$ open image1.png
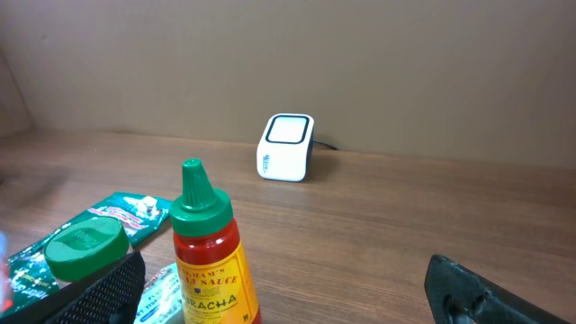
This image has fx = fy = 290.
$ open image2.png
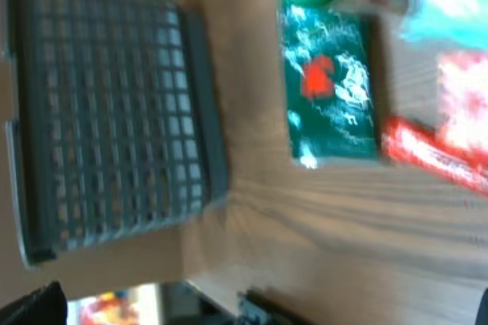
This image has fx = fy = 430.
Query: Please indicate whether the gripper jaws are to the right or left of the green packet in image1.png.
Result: Right
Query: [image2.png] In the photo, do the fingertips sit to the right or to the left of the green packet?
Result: Left
